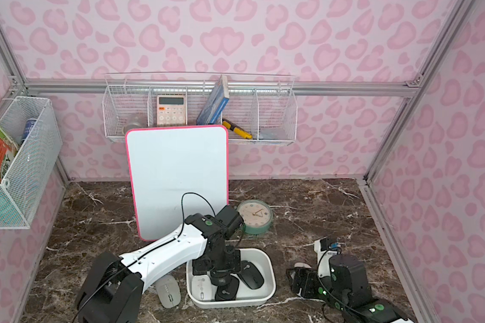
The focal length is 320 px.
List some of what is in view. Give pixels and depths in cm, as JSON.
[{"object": "black mouse rounded", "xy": [249, 275], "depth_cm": 94.8}]
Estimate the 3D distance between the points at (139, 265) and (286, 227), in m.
0.684
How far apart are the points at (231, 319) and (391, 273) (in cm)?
51.7
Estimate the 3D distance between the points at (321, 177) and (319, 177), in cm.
0.8
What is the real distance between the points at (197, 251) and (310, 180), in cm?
76.3
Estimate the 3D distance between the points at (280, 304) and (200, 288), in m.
0.233
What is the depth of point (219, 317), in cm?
89.1
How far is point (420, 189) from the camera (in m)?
1.011
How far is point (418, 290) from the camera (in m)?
0.986
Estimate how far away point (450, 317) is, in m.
0.896
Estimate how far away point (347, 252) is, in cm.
102.3
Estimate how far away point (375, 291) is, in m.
0.939
